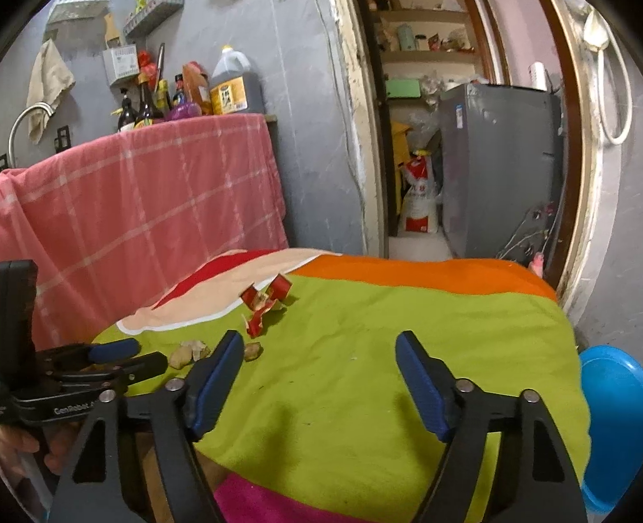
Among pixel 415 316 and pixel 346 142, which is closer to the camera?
pixel 415 316

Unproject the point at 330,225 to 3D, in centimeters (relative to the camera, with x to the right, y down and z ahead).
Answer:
(2.7, -10.4, 72.0)

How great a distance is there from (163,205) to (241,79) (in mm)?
419

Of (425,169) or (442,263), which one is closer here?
(442,263)

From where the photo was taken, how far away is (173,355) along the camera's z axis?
0.634 feet

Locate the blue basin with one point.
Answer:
[613,420]

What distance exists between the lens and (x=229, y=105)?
0.53 meters

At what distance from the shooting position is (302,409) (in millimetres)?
153

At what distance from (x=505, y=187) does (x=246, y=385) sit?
3.563 ft

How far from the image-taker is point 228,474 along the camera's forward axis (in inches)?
4.04

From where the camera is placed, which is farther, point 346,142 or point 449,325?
point 346,142

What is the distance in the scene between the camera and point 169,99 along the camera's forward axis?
58.5cm

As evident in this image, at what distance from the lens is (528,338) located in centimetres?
14.6

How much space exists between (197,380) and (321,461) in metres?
0.10

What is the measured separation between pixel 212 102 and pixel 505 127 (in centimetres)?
101.7

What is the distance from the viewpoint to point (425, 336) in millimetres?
188

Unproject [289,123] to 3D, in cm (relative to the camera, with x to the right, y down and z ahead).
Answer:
(-8.4, -36.9, 60.1)

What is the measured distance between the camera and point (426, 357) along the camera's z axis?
86 mm
